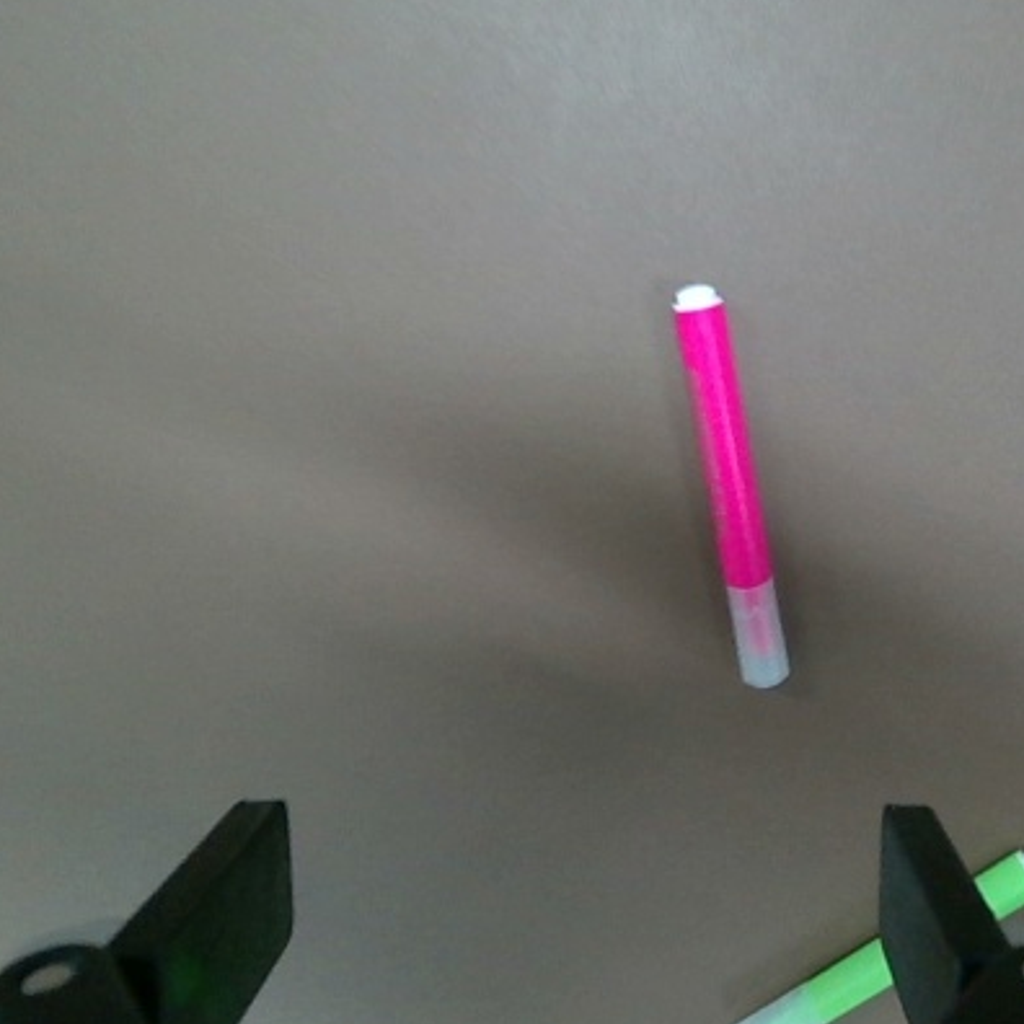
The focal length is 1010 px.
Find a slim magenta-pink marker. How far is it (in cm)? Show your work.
Location: (699, 309)
Edges: (695, 285), (769, 686)
Span in the image = sqrt((769 - 695)**2 + (686 - 285)**2) = 408 px
Actual span ~ 13.6 cm
Distance = focal length * actual span / span in the image = 1010 * 13.6 / 408 = 33.7 cm
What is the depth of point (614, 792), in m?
0.353
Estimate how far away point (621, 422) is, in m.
0.325
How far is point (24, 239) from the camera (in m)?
0.316
